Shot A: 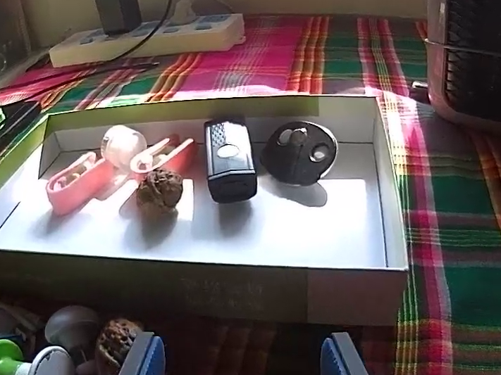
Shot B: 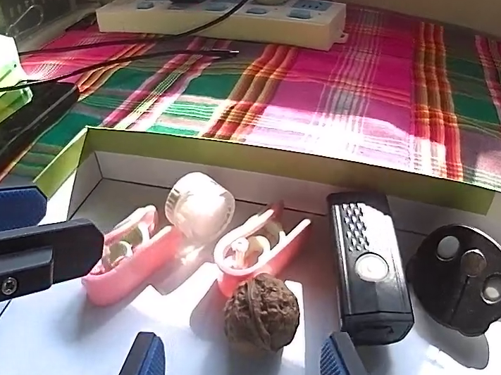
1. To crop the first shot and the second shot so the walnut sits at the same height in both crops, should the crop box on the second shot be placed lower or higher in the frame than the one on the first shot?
Lower.
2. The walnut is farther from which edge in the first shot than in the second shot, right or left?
Right.
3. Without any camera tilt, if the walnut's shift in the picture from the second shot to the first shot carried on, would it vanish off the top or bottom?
Top.
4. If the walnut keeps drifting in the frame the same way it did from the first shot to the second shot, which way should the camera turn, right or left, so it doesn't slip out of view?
Right.
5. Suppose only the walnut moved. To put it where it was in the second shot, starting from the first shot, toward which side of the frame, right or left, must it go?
Right.
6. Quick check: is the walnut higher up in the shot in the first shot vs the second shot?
Yes.
